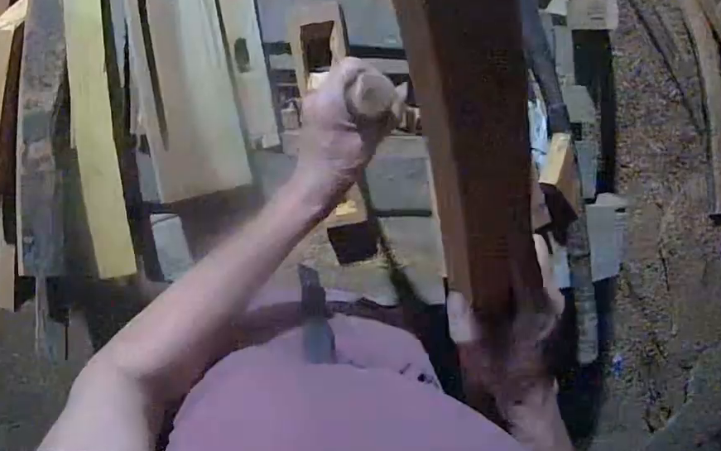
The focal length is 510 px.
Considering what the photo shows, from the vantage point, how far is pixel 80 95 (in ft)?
1.59

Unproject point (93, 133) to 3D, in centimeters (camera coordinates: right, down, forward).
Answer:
(-28.9, -9.2, 49.3)

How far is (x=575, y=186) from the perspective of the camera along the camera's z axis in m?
0.63

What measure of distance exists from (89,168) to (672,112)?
5.325 ft

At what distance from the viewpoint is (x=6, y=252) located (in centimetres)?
51.4

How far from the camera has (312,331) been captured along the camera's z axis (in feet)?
1.36

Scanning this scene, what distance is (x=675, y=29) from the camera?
1.36 meters

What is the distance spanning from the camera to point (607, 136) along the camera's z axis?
4.672ft

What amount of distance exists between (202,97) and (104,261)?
0.699ft

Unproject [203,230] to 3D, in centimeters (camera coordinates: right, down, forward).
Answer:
(-19.0, 1.0, 60.4)

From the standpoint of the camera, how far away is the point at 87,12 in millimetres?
468

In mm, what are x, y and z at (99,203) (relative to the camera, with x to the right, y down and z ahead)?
(-282, -15, 506)

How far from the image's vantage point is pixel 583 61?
1.38 m

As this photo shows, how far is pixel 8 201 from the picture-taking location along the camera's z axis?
49.5cm
